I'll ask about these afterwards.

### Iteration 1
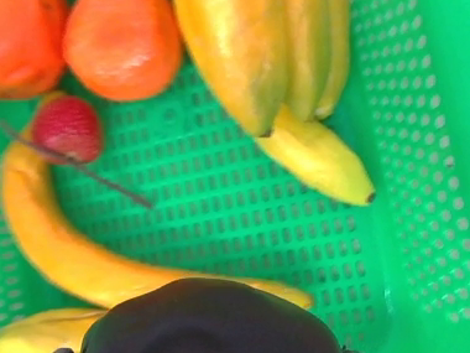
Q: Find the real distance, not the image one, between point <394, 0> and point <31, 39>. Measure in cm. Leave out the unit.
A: 16

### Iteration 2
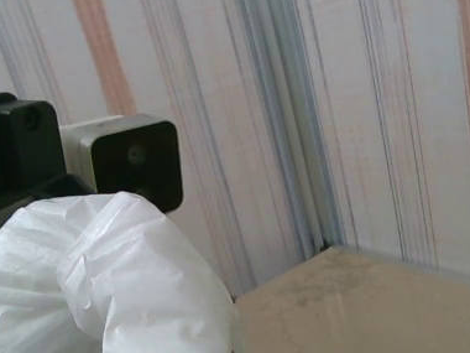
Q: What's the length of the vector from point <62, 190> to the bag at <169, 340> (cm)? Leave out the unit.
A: 9
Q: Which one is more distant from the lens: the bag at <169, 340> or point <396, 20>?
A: point <396, 20>
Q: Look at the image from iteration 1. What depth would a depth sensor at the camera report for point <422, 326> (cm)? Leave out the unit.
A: 22

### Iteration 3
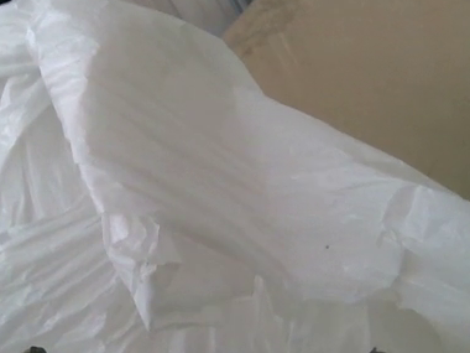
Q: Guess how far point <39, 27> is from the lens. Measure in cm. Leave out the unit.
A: 12
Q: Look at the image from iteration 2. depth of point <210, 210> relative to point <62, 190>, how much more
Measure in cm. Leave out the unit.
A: 57
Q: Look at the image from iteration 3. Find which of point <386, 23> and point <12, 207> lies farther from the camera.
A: point <386, 23>
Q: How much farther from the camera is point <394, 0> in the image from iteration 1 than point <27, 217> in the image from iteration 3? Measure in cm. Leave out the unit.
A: 7
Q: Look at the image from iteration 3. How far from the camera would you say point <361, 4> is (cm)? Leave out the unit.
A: 62
